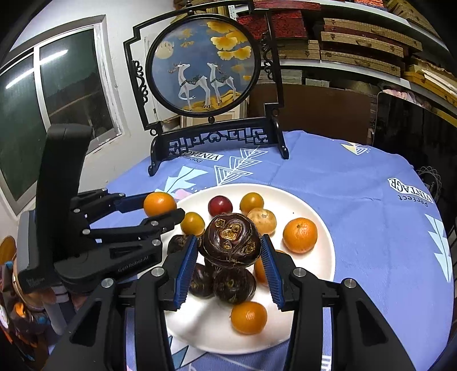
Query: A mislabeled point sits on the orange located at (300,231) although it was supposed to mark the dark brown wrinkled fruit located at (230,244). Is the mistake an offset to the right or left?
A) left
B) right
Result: B) right
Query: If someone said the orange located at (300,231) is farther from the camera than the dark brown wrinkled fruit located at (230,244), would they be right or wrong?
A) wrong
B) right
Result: B) right
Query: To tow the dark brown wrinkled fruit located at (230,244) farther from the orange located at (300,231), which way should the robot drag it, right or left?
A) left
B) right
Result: A) left
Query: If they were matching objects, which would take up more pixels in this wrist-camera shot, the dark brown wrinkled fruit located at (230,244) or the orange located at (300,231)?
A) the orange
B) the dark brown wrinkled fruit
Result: B) the dark brown wrinkled fruit
